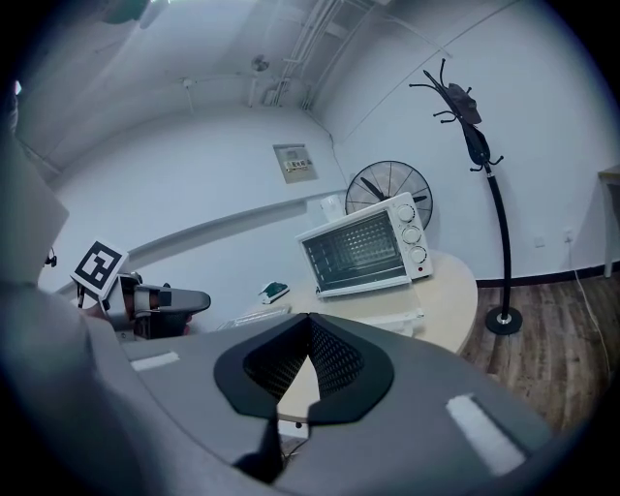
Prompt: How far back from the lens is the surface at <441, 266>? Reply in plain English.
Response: Looking through the camera, the surface at <441, 266> is about 39.6 cm away.

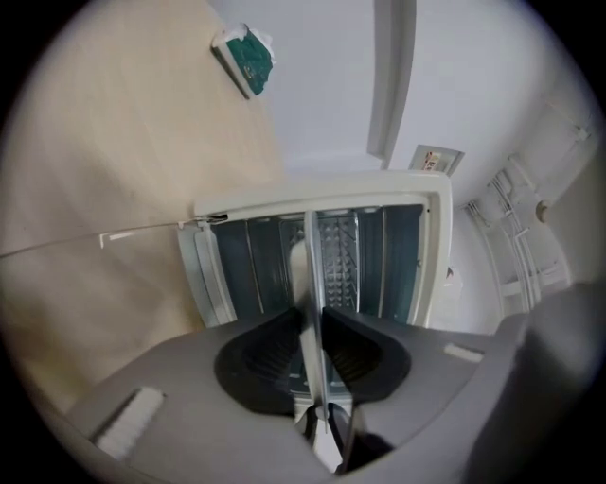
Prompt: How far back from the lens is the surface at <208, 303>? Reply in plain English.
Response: Looking through the camera, the surface at <208, 303> is about 12.3 cm away.

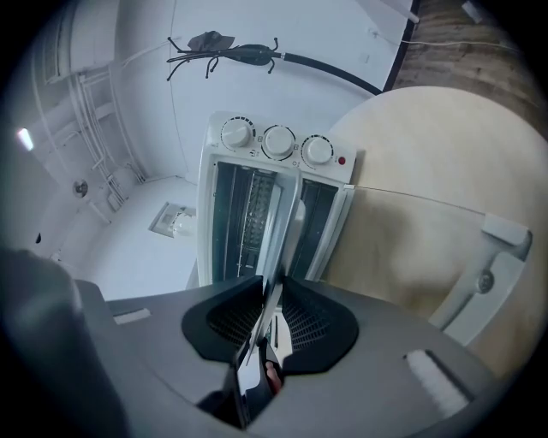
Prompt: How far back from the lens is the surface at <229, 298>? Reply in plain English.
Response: Looking through the camera, the surface at <229, 298> is about 6.6 cm away.

